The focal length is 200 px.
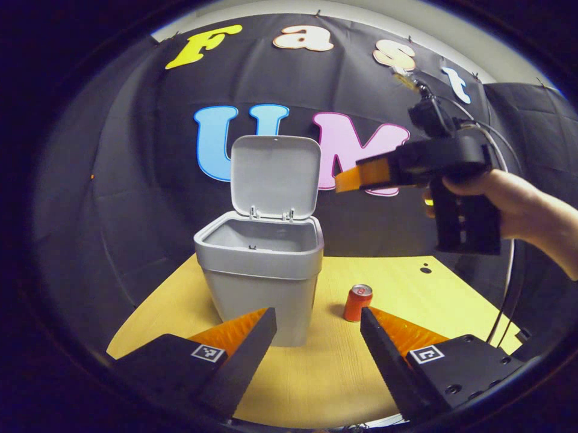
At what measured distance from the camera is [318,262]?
0.850 ft

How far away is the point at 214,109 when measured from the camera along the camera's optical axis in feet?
1.733

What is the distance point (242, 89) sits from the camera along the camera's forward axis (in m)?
0.506

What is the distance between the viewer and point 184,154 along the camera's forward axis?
602 mm

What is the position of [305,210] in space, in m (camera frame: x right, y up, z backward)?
(0.037, 0.016, -0.432)

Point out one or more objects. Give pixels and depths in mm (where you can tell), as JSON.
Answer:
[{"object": "wooden table", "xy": [326, 373]}, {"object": "pop can", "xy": [357, 302], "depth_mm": 406}, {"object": "desktop garbage bin", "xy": [260, 273], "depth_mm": 255}]

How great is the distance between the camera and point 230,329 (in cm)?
10.3

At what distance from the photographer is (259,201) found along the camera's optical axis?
0.425 m

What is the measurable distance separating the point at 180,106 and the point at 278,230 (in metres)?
0.628

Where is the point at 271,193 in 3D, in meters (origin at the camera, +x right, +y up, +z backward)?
(-0.040, 0.057, -0.417)

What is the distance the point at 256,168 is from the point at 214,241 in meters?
0.188

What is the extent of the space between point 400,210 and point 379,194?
140 millimetres

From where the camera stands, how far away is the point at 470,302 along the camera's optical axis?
0.403 m

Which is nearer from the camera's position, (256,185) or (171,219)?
(256,185)

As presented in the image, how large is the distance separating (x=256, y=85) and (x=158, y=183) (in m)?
0.555

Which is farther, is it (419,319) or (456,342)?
(419,319)

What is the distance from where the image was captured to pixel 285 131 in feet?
1.883

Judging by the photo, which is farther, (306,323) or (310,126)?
(310,126)
